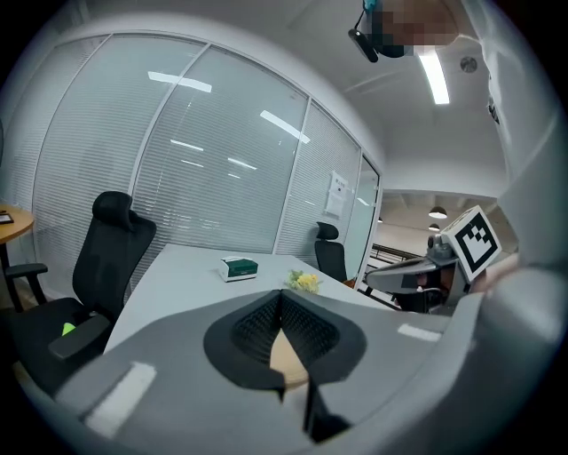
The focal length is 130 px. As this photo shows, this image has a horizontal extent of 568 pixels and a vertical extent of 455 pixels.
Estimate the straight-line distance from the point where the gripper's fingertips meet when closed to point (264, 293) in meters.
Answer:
0.023

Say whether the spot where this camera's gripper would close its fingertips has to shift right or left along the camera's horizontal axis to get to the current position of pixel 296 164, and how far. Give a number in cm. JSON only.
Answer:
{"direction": "right", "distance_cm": 13.2}

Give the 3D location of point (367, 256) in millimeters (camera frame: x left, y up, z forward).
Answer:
(-1700, -608, 2327)

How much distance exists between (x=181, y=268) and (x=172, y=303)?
237 millimetres

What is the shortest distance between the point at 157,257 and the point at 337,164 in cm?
180.3

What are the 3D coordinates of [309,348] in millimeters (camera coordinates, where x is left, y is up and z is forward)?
(-18, -81, 69)

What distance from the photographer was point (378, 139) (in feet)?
6.773

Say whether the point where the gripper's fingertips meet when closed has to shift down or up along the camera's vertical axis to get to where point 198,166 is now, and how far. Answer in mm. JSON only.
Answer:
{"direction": "up", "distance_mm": 431}

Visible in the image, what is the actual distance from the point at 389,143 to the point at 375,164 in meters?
1.149

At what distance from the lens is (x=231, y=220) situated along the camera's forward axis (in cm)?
91.5

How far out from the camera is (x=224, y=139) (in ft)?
2.582

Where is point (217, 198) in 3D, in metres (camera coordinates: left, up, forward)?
(0.425, 0.180, 0.841)

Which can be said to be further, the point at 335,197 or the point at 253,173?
the point at 335,197

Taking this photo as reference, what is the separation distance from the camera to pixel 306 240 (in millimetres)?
1344

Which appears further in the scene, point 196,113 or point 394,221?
point 394,221

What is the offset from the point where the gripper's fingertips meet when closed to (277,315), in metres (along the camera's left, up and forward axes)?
(0.011, -0.020, -0.012)

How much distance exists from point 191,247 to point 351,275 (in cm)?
238.5

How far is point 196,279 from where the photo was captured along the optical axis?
0.460 m

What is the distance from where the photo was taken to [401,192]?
2130mm

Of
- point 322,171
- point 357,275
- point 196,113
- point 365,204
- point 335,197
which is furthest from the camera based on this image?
point 357,275

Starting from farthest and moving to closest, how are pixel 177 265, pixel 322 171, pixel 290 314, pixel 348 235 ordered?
pixel 348 235, pixel 322 171, pixel 177 265, pixel 290 314

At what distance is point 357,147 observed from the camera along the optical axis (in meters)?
1.656

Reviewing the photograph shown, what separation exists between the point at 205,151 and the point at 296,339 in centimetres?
100.7

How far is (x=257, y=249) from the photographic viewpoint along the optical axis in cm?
106.2

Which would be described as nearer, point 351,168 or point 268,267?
point 268,267

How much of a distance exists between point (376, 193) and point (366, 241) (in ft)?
3.251

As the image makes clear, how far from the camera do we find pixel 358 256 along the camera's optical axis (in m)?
2.189
